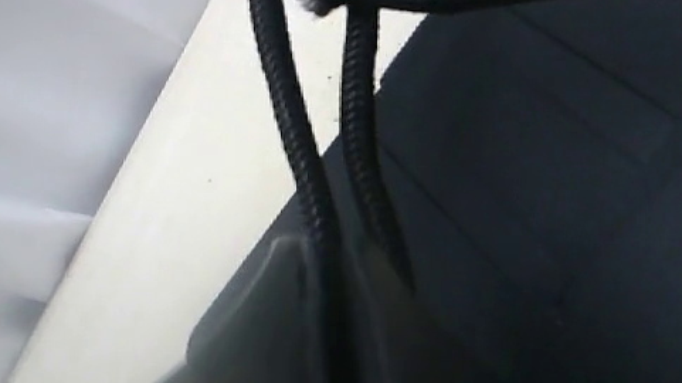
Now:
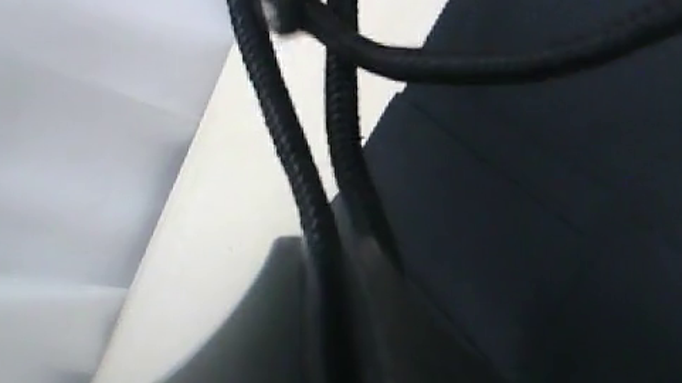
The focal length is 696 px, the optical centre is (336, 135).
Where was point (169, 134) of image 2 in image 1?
[152, 58]
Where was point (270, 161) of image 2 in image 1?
[260, 94]
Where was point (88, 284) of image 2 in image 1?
[50, 208]
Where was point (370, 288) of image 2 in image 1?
on the gripper
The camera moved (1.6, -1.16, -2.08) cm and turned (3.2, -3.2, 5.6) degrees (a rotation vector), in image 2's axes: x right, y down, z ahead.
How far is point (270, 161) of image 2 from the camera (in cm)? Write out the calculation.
In image 1: (260, 94)
Lens distortion: small
Without the rotation = (260, 94) rotated by (-3.2, 3.2, -5.6) degrees = (297, 139)
Disparity in x = 297 - 270 = 27 px
Pixels from centre = 297 - 336 = -39 px
Depth = (focal length × move right - pixels from centre × move ahead) / disparity = (696 × 1.6 - (-39) × (-2.08)) / 27 = (1113.6 - 81.12) / 27 = 1032.48 / 27 = 38.2 cm
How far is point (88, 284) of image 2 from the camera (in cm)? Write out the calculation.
In image 1: (50, 208)
Lens distortion: small
Without the rotation = (50, 208) rotated by (-3.2, 3.2, -5.6) degrees = (102, 271)
Disparity in x = 102 - 88 = 14 px
Pixels from centre = 102 - 336 = -234 px
Depth = (focal length × move right - pixels from centre × move ahead) / disparity = (696 × 1.6 - (-234) × (-2.08)) / 14 = (1113.6 - 486.72) / 14 = 626.88 / 14 = 44.8 cm
